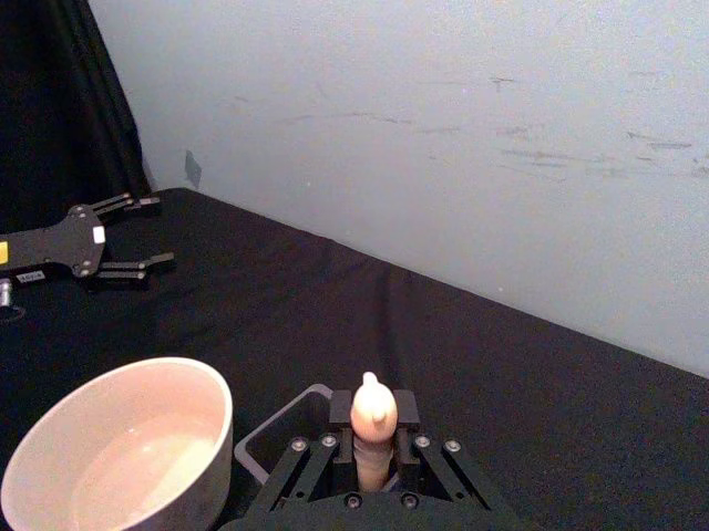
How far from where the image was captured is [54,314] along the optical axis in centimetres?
52.1

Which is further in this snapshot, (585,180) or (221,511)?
(585,180)

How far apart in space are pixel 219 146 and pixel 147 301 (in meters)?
0.311

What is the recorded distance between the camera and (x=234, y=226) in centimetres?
68.8

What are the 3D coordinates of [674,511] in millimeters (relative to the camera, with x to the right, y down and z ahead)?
(199, 152, 267)

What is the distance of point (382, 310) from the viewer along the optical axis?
0.465 meters

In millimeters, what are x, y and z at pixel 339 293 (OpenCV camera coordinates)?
(-14, 32, 499)

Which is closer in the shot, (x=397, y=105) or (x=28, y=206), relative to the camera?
(x=397, y=105)

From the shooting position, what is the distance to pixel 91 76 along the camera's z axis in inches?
33.17

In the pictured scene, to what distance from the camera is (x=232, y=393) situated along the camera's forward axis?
38.4cm

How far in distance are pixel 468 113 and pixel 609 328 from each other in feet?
0.772

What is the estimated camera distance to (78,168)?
908mm

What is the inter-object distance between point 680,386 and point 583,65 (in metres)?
0.261

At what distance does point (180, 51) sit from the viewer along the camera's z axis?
2.218 ft

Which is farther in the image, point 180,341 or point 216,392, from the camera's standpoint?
point 180,341

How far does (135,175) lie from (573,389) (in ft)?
3.104

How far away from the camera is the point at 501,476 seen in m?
0.299

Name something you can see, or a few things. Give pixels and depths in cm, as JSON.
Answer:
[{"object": "spoon", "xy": [372, 416], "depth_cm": 13.9}]
